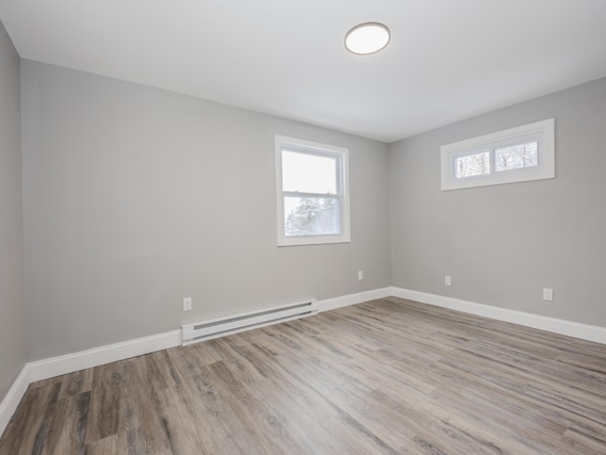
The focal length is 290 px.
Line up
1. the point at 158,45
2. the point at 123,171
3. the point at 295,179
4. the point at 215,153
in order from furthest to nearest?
the point at 295,179 → the point at 215,153 → the point at 123,171 → the point at 158,45

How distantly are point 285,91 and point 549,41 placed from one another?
211 centimetres

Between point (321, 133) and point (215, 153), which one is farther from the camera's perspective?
point (321, 133)

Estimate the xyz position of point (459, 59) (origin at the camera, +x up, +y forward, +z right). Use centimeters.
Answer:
(136, 227, 127)

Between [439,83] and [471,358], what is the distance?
2477mm

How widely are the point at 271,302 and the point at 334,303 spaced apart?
977 millimetres

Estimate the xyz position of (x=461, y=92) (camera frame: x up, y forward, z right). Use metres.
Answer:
(1.37, 2.85, 1.61)

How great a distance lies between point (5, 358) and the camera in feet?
5.83

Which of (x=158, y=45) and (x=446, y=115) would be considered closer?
(x=158, y=45)

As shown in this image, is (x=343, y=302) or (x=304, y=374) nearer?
(x=304, y=374)

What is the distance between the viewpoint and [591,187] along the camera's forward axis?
2616 millimetres

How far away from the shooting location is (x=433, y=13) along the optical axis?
5.84 feet

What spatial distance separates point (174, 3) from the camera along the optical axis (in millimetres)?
1715

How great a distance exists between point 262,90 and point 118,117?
130 cm

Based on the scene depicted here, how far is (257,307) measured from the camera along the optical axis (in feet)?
10.7

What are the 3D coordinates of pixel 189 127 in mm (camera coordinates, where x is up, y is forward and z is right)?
(993, 2866, -1126)

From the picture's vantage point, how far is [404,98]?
299 cm

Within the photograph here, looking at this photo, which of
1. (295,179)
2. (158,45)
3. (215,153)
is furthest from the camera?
(295,179)

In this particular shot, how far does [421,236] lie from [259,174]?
248 cm

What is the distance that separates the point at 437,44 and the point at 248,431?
9.29 feet

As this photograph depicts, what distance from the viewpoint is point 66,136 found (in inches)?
91.5

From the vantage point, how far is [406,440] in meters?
1.46

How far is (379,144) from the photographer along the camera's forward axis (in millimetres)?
4478
